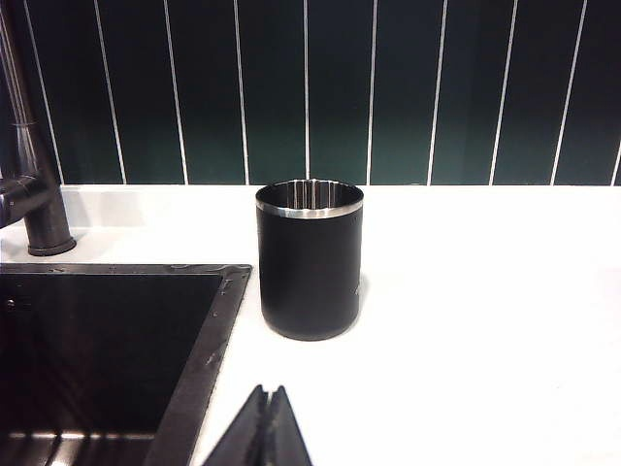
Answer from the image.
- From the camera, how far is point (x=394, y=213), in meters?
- Close to 0.562m.
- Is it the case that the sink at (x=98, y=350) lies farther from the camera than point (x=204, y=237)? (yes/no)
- No.
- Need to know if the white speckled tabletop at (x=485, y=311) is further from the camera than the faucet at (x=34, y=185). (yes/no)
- No.
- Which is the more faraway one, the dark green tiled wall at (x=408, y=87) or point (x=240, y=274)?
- The farther one is the dark green tiled wall at (x=408, y=87).
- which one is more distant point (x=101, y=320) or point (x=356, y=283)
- That's point (x=101, y=320).
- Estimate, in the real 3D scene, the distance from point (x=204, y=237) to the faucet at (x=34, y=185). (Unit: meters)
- Straight line: 0.185m.
